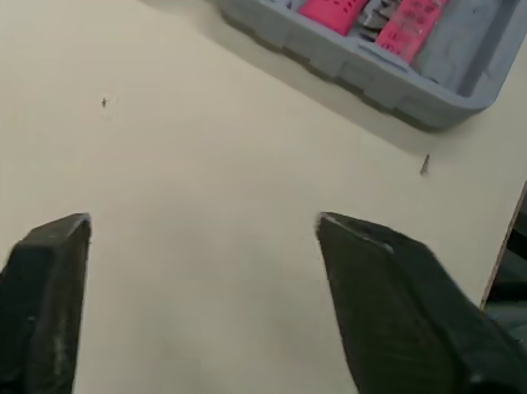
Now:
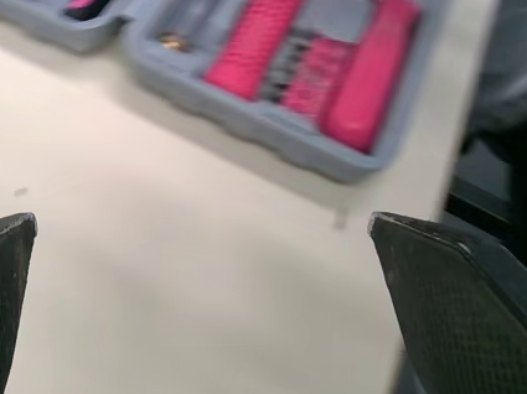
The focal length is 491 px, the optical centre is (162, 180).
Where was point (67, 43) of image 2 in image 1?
out of view
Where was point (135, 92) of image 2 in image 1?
[224, 25]
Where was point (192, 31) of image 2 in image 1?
out of view
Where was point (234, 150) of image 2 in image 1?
[320, 88]
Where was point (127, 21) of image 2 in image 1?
out of view
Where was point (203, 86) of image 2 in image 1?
[297, 16]
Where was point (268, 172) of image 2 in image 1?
[353, 112]
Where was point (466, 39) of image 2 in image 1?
out of view
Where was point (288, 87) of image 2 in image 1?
[380, 30]
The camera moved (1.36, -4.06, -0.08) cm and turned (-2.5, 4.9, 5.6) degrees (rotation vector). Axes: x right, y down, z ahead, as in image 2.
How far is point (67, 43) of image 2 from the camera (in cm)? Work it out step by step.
Same point in image 1: out of view, so can't triangulate
Depth ≈ 21.2 cm
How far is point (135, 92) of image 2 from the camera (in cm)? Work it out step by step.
Same point in image 1: (224, 25)
Lens distortion: small
Corrected for the turn = (224, 25) rotated by (2.5, -4.9, -5.6) degrees = (166, -1)
Disparity in y = -1 - 92 = -93 px
Pixels from centre = -1 - 180 = -181 px
Depth = (focal length · move down - pixels from centre · move ahead) / disparity = (491 · (-4.06) - (-181) · (-0.08)) / (-93) = (-1993.46 - 14.48) / (-93) = -2007.94 / (-93) = 21.6 cm
